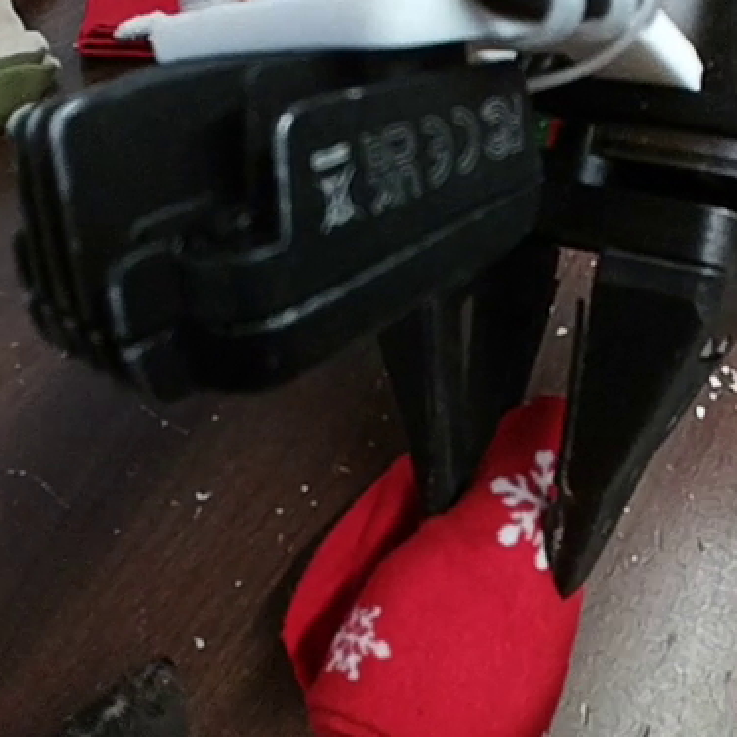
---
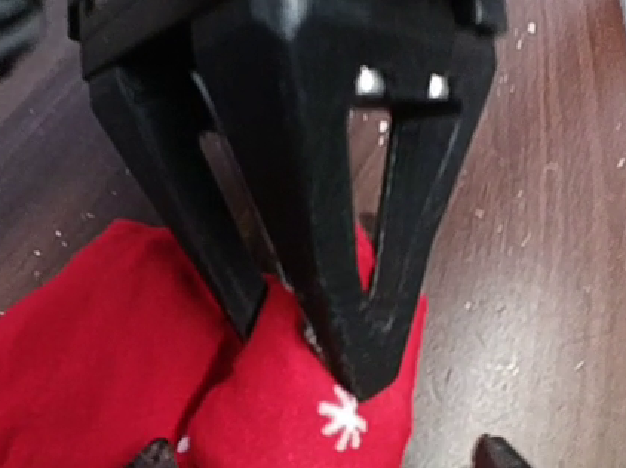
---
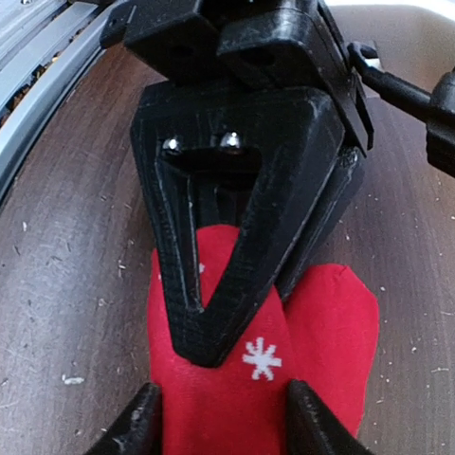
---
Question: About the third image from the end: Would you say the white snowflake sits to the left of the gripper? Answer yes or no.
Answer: yes

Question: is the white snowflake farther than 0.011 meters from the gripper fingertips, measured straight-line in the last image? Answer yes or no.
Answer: yes

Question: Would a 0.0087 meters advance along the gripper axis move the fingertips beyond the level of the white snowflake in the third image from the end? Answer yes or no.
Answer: no

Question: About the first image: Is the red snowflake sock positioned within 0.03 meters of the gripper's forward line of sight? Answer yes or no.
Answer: yes

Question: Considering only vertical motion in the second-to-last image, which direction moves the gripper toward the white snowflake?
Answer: up

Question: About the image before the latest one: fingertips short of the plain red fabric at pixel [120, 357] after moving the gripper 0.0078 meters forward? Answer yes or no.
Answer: yes

